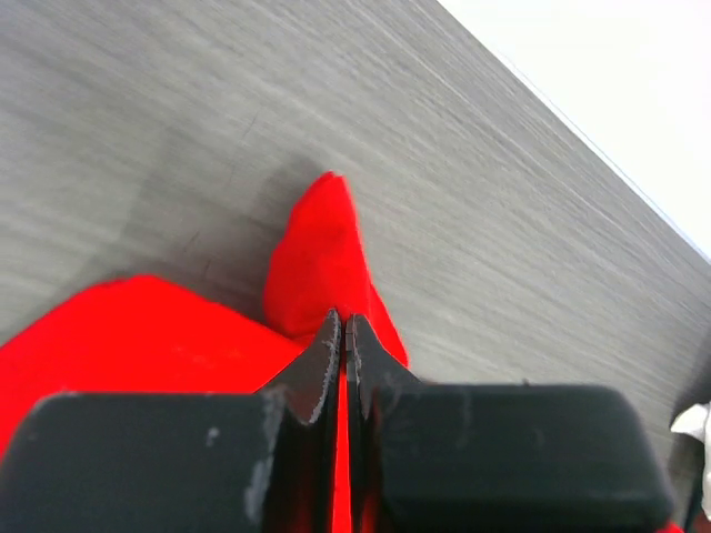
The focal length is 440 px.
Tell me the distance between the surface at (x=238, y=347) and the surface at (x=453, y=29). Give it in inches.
10.0 inches.
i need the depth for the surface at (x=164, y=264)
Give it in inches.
9.3 inches.
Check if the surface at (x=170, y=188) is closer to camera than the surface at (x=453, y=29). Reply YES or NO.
YES.
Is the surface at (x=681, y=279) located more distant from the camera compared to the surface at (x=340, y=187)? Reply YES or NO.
YES.
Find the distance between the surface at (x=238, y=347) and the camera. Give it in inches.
10.1 inches.
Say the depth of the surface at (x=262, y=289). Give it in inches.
10.3 inches.
